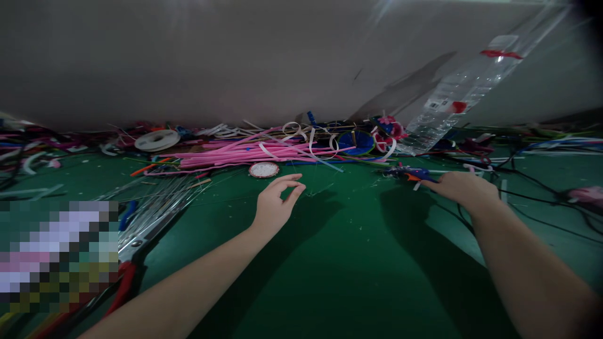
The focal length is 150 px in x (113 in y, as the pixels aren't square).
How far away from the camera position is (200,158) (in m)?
0.367

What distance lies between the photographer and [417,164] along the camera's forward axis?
1.423 feet

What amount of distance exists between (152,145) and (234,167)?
0.301 metres

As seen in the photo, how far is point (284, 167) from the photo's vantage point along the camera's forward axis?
0.407 m

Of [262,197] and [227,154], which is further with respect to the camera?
[227,154]

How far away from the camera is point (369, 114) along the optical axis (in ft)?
1.718

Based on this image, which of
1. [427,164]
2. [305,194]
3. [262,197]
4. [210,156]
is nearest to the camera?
[262,197]

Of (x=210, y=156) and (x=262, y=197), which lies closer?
(x=262, y=197)

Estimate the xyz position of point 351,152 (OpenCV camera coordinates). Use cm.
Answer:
(13.1, -6.5, 43.4)

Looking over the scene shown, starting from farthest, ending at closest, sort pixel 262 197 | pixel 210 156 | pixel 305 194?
pixel 210 156 → pixel 305 194 → pixel 262 197

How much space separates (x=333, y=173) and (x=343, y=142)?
0.150 m

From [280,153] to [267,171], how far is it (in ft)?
0.253

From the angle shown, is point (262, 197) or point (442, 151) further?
point (442, 151)

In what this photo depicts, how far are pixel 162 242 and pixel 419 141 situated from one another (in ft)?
2.206

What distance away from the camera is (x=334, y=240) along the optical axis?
24.9 cm

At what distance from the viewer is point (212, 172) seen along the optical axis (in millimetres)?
379

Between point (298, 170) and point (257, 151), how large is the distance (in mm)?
131

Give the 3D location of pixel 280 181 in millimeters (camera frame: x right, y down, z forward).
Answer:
(-45, 29, 253)

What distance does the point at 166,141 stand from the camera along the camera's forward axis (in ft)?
1.517

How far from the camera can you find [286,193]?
25.7 centimetres

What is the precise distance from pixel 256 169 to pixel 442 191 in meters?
0.413

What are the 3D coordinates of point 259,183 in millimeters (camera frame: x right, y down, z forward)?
(-113, 46, 354)

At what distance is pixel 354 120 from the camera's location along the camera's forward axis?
20.93 inches
